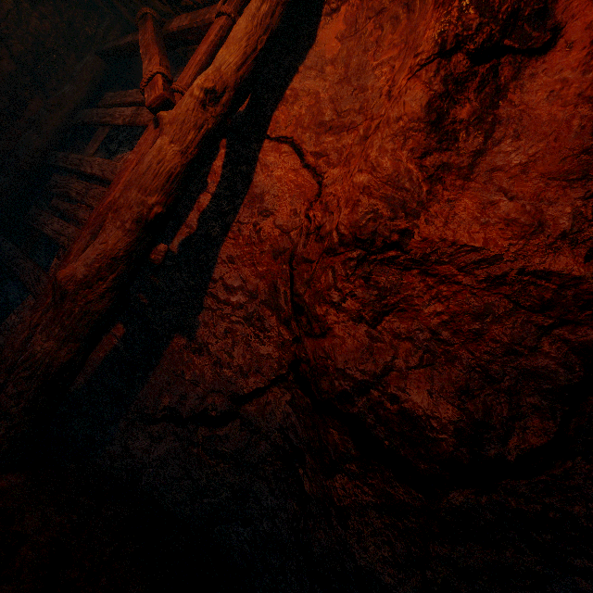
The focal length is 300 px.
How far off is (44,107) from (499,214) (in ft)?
18.3

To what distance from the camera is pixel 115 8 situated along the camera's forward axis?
13.7ft

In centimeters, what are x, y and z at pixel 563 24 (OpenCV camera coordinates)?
(146, -148, 162)

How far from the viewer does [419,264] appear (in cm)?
166

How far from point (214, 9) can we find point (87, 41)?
3.04 m

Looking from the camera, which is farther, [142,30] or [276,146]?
[142,30]

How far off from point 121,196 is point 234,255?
0.94 metres

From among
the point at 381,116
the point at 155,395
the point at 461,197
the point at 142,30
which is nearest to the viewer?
the point at 461,197

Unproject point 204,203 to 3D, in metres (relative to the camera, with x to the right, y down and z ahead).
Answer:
(-0.93, -0.94, 2.98)

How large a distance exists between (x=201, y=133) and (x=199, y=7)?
260cm

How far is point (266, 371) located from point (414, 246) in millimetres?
1397

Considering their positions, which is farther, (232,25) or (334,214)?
(232,25)

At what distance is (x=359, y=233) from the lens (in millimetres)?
1748

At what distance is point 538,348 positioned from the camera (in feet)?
4.35

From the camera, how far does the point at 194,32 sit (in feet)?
9.83

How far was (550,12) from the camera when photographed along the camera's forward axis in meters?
1.62

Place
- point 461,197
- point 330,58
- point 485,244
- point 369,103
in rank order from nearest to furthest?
point 485,244, point 461,197, point 369,103, point 330,58

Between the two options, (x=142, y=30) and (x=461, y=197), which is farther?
(x=142, y=30)

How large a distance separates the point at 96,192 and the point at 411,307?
3228 millimetres

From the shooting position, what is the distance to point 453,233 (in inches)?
62.7

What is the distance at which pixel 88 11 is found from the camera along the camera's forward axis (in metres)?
4.27

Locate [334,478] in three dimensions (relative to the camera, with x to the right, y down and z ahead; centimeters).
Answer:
(22, 108, 175)

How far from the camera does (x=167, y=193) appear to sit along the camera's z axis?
2145mm
